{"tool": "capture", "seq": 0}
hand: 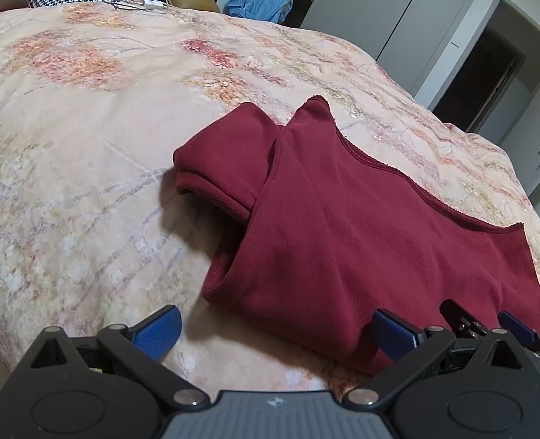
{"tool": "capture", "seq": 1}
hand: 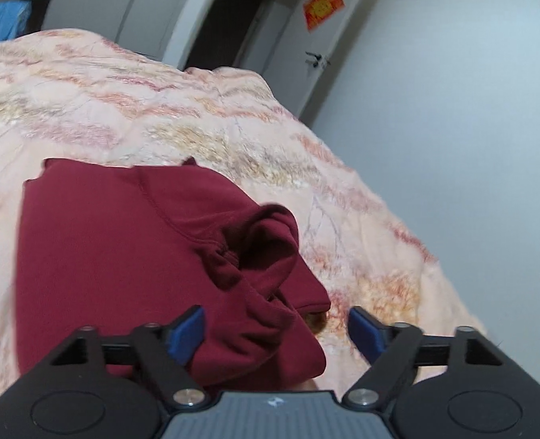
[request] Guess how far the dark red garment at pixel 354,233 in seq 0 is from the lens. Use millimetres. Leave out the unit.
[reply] 178
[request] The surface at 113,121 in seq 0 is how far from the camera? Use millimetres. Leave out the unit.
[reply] 213
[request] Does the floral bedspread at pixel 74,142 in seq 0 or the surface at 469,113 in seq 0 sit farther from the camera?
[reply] surface at 469,113 in seq 0
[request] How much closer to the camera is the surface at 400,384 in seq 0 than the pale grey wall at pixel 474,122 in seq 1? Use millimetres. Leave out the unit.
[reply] 1204
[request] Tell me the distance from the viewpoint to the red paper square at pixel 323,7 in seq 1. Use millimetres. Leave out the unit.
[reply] 2063
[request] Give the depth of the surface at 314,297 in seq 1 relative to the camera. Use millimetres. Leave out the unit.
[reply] 267
